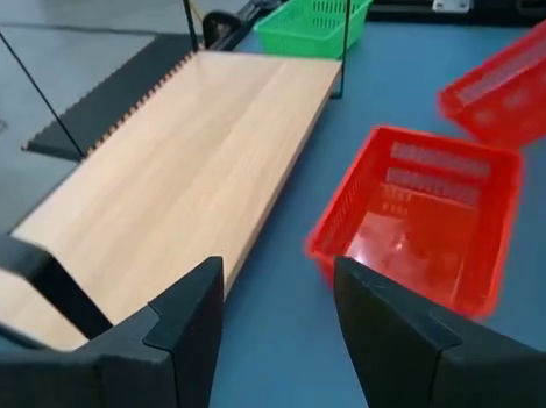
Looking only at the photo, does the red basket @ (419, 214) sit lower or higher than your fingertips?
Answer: higher
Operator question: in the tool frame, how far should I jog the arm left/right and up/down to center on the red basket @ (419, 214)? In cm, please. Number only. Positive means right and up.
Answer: [15, -6]
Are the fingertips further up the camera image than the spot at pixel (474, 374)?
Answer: yes
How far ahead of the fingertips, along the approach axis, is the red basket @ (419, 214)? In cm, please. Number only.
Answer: 22
